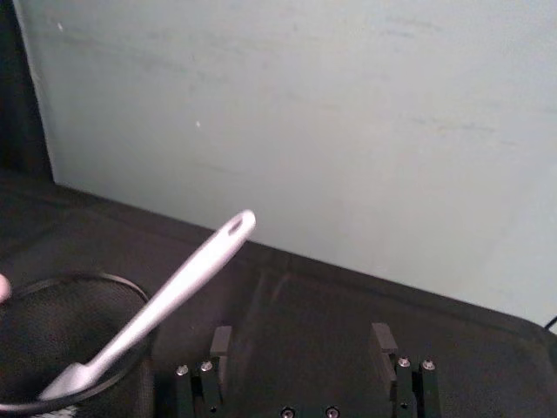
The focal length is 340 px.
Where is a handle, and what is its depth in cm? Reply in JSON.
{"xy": [218, 250], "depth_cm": 17.3}
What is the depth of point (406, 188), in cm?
67.3
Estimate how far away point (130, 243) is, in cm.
40.0
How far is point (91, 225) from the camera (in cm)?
41.4
